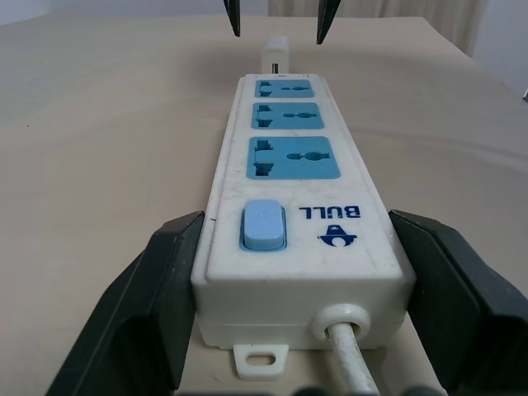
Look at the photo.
[INFO] object width the blue switch: 0.011 m
[INFO] the blue switch z-depth: 0.088 m
